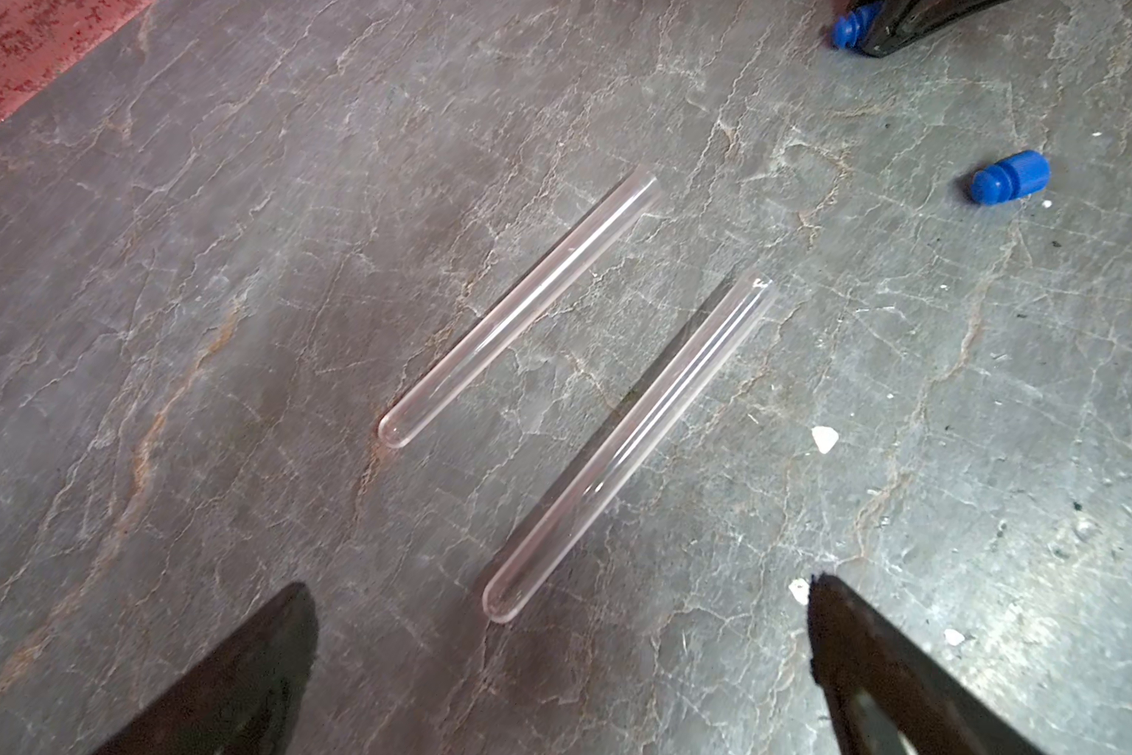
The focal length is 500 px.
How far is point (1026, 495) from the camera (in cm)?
16.2
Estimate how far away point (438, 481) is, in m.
0.20
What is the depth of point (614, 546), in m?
0.18
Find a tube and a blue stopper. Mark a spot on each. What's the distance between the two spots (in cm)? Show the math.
Tube: pixel (657, 410), depth ≈ 19.0 cm
Blue stopper: pixel (1016, 176), depth ≈ 18.6 cm
Gap in the image plane ≈ 15.8 cm
Depth gap = 19.0 − 18.6 = 0.4 cm
Total distance = √(gap in the image plane² + depth gap²) = √(15.8² + 0.4²) = 15.8 cm
